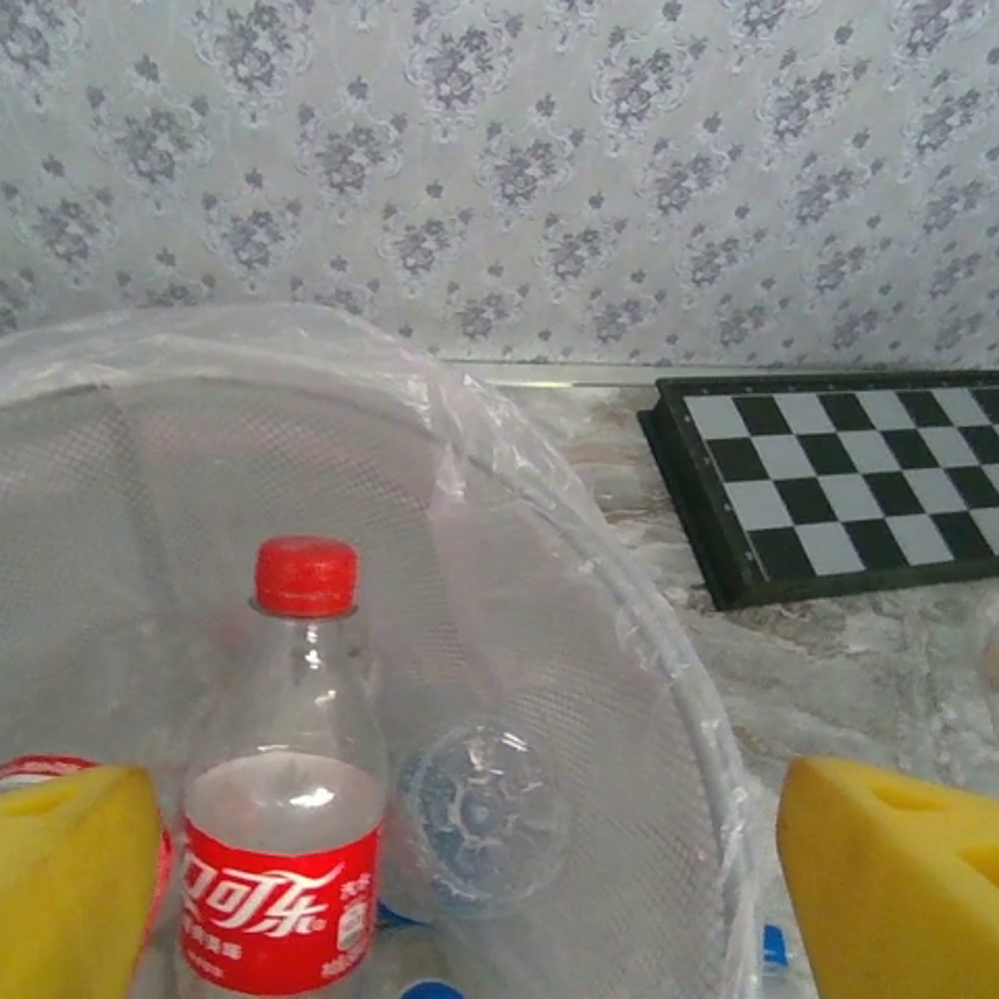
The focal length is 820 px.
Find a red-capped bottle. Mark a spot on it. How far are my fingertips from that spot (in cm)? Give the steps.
Where the fingertips would meet: pixel (465, 808), depth ≈ 9.3 cm
Red-capped bottle: pixel (288, 775), depth ≈ 23.4 cm
Forward = object depth − fingertip depth = 23.4 − 9.3 = 14.1 cm
Right of the fingertips ≈ -4.9 cm
Down from the fingertips ≈ 4.4 cm
Distance = √(forward² + right² + down²) = √(14.1² + (-4.9)² + 4.4²) = 15.6 cm
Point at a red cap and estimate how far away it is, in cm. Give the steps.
Position in the image: (306, 573)
Edges: (257, 576), (356, 576)
Apparent size = 356 − 257 = 99 px
Actual size ≈ 2.8 cm
Distance = focal length × actual size / apparent size = 820 × 2.8 / 99 = 23.2 cm
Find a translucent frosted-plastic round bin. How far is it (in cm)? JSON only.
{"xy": [48, 500], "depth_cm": 24.6}
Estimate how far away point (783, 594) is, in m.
0.564
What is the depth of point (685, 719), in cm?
20.4
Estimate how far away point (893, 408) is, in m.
0.664
